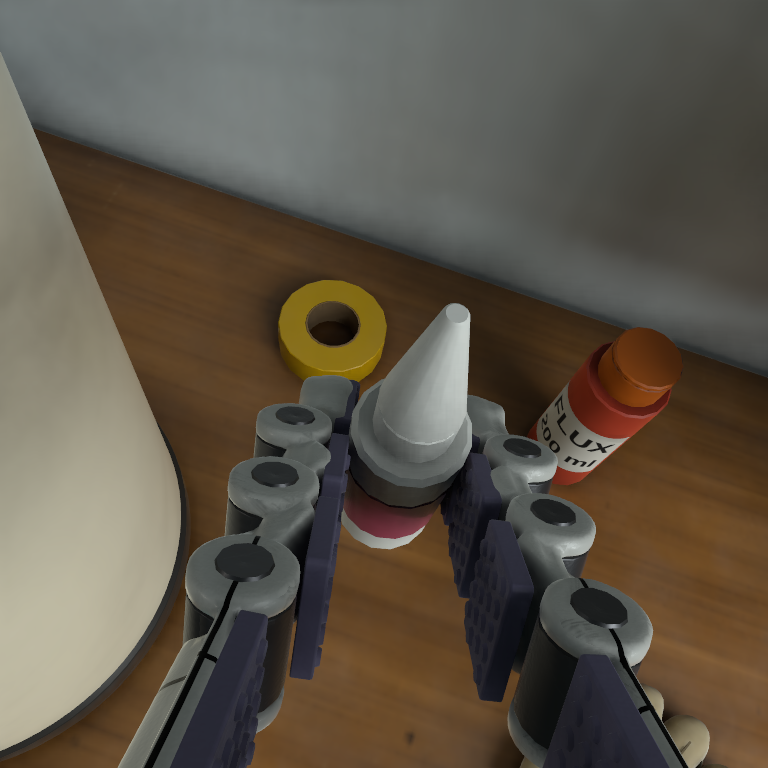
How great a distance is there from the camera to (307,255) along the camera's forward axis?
0.558 metres

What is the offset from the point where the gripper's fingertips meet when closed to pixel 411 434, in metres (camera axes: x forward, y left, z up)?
(-0.032, -0.001, 0.009)

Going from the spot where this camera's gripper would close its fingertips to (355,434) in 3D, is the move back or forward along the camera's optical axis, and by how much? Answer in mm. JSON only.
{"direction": "back", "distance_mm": 19}

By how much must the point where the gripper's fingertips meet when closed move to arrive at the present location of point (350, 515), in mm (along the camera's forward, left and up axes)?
(8, 11, -12)

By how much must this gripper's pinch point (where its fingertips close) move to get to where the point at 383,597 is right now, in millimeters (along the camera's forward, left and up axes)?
(293, 4, -121)

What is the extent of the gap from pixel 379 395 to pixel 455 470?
0.022 meters

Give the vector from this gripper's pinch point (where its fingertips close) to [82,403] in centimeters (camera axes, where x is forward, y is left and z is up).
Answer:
(7.4, 10.2, 1.1)

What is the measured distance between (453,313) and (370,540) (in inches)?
3.31

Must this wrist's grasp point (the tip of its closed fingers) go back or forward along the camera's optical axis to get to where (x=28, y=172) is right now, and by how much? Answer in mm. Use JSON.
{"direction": "forward", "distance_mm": 28}

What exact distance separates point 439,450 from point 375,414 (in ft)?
0.044

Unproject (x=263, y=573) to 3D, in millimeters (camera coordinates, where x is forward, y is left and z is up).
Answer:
(88, 16, -24)

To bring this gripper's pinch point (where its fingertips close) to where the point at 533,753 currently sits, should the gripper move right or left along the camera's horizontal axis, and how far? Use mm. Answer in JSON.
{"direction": "right", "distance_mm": 18}

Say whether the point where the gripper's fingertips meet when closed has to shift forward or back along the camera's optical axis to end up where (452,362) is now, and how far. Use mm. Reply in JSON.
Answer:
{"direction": "back", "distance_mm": 47}

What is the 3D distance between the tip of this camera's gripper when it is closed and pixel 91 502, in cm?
15.2

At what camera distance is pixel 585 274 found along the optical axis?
535mm

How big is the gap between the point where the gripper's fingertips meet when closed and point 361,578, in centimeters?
31.7

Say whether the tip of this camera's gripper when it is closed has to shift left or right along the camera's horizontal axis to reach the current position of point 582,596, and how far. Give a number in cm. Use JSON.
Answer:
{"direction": "right", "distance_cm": 2.4}

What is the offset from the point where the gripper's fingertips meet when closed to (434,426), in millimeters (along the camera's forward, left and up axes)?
(-35, -5, 11)

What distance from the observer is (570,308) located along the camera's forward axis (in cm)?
57.5

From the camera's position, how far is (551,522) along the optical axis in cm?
11.2
